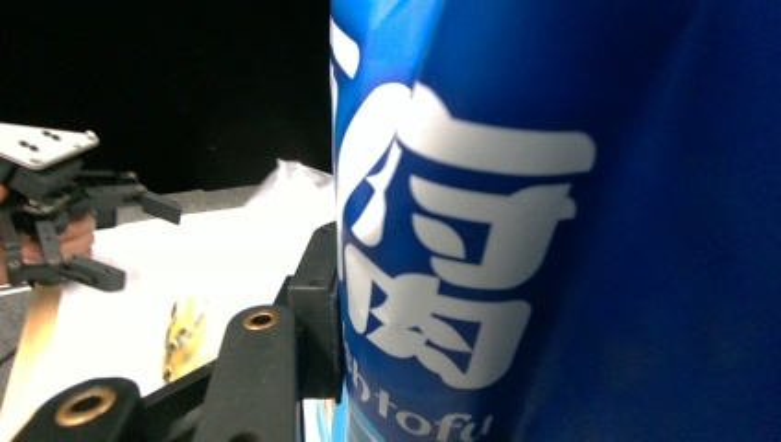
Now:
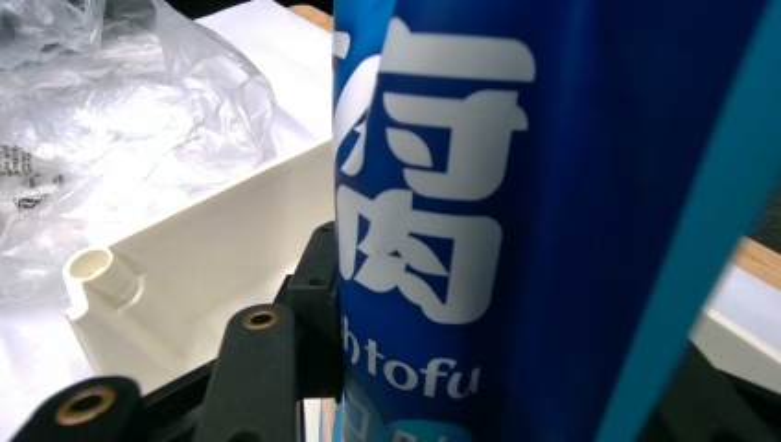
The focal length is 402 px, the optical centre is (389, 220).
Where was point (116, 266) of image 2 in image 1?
out of view
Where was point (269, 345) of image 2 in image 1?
on the gripper
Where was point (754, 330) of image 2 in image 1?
out of view
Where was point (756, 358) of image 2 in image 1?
out of view
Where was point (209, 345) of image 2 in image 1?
out of view
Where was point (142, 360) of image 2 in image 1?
out of view
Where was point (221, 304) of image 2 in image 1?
out of view
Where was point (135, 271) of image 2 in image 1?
out of view
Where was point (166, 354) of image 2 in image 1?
out of view
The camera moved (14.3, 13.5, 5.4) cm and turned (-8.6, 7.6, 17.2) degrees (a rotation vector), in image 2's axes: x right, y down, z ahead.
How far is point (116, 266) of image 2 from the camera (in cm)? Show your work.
Match in image 1: out of view, so can't triangulate
Depth by eye ≈ 17.6 cm
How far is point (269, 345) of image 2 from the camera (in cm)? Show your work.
Match in image 1: it moves with the camera, so can't triangulate
Depth by eye ≈ 6.8 cm
